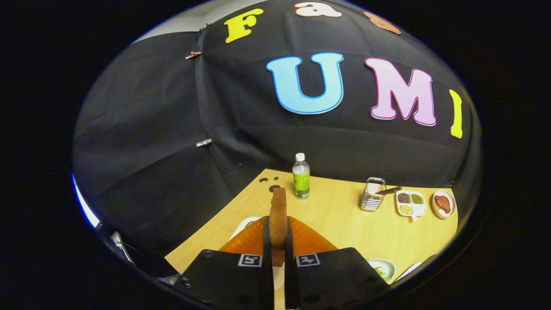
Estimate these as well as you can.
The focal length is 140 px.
### Tell me which of the green-labelled bottle seen at (301, 176) and the knife seen at (391, 190) is more distant from the lens.
(A) the knife (B) the green-labelled bottle
(B)

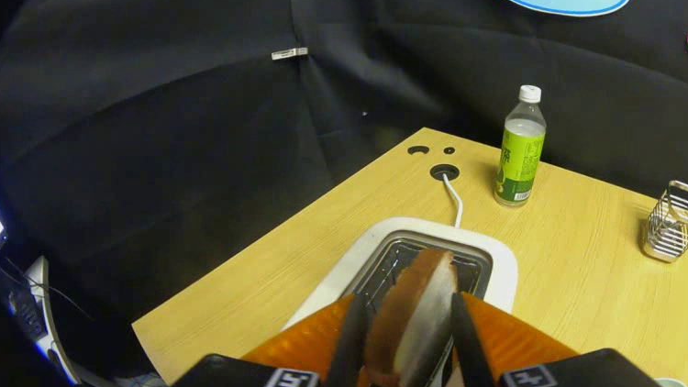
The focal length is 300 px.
### Tell me which of the spot at pixel (489, 204) and the green-labelled bottle seen at (522, 148) is more distant from the lens.
(A) the green-labelled bottle seen at (522, 148) (B) the spot at pixel (489, 204)
(B)

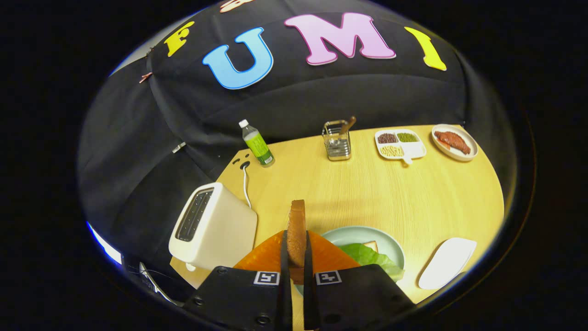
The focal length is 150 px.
### Tell me which of the plate seen at (353, 235) and the upright bread slice seen at (296, 230) is more distant from the lens.
(A) the upright bread slice (B) the plate
(B)

